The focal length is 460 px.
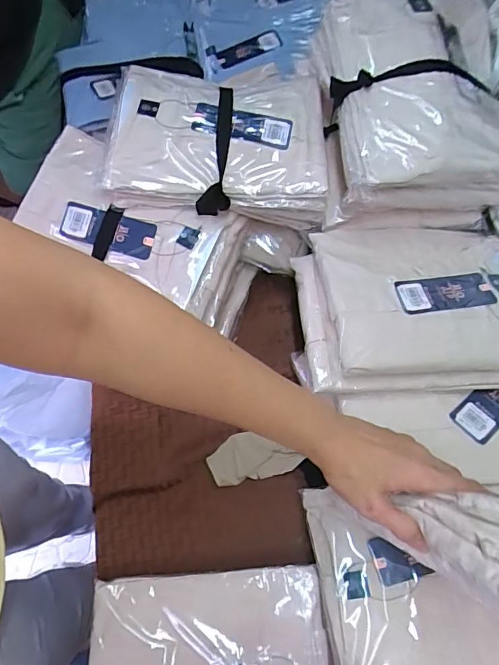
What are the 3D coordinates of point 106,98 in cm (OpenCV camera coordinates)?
(-25.9, -42.3, 83.8)

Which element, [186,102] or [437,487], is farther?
[186,102]

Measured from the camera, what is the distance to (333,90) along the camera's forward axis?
564 mm

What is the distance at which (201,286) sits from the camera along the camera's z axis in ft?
1.839

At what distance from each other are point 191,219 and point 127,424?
0.973 feet

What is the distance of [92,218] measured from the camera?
577 mm

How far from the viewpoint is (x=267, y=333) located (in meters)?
0.719

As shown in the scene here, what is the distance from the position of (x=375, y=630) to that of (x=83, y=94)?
0.945 meters

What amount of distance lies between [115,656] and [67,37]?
42.34 inches

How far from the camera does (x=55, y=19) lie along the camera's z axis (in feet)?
2.971

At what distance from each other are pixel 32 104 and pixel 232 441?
2.659 ft

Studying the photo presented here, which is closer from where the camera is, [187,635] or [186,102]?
[187,635]

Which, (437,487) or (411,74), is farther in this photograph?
(411,74)

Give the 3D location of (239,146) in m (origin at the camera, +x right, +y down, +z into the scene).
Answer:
(-0.013, -0.227, 0.570)

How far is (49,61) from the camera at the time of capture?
93.1cm

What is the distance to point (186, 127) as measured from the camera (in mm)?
570

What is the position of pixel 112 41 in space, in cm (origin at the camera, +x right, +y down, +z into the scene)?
(-27.5, -58.3, 93.4)

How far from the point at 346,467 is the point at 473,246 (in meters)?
0.385

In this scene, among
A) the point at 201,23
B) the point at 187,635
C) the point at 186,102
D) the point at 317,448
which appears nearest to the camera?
the point at 317,448

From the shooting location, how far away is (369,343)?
501 millimetres

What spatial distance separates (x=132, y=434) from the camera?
25.09 inches

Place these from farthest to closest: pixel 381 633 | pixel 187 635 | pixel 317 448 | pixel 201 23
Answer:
1. pixel 201 23
2. pixel 187 635
3. pixel 381 633
4. pixel 317 448

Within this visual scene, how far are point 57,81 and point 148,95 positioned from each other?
45.7cm
